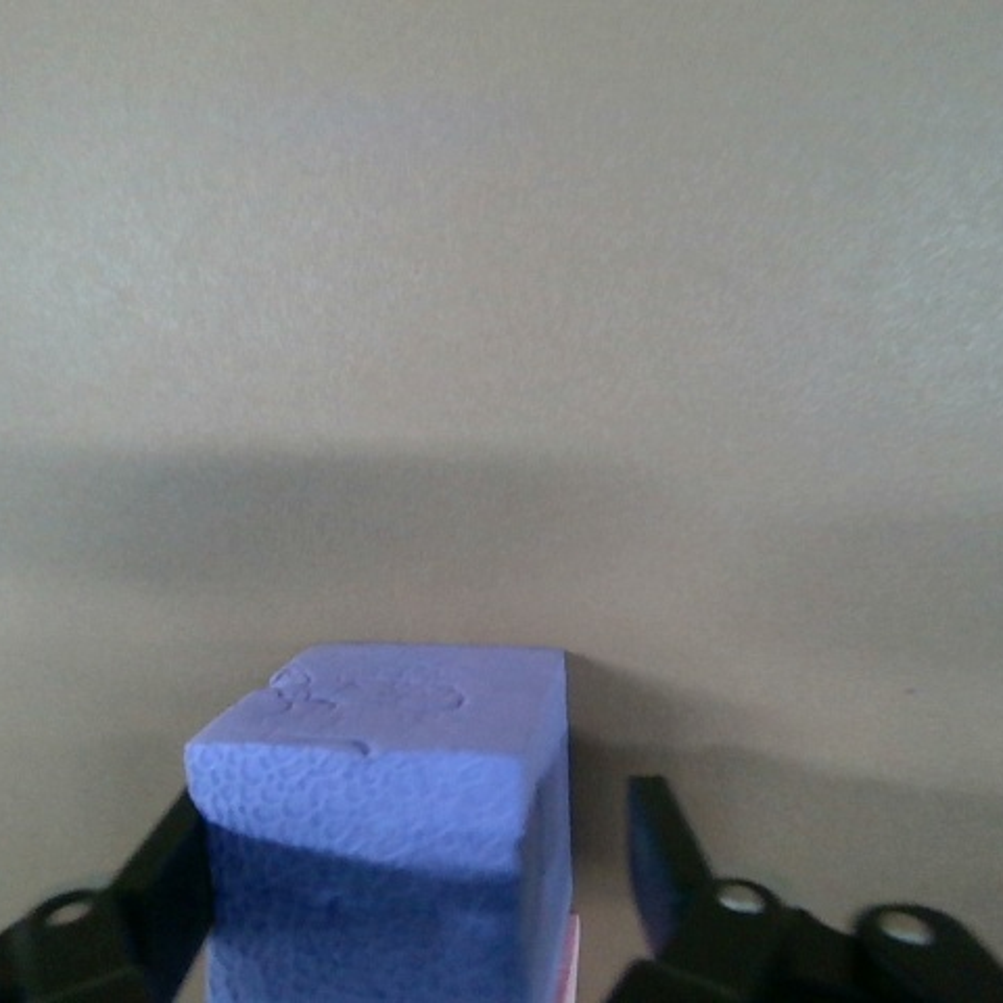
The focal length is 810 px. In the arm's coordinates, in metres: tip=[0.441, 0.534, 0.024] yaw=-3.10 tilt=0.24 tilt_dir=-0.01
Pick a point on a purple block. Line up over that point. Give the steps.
Purple block: at (379, 795)
Spot straight below the gripper: (430, 799)
Error right in the picture ~ 0.004 m
Error up in the picture ~ 0.020 m
Picture right, in the arm's axes = (cos(yaw), sin(yaw)) = (cos(-3.10), sin(-3.10)) = (-0.999, -0.042)
Picture up, in the arm's axes = (-sin(yaw), cos(yaw)) = (0.042, -0.999)
Move = error right * picture right + error up * picture up = 0.004 * (-0.999, -0.042) + 0.020 * (0.042, -0.999) = (-0.003, -0.020) m
New position = tip + move = (0.441, 0.534) + (-0.003, -0.020) = (0.438, 0.514) m
Distance to move = sqrt((-0.003)**2 + (-0.020)**2) = 0.02022 m
Lined up to begin with (within 0.02 m)? 0.02022 >= 0.02, so no
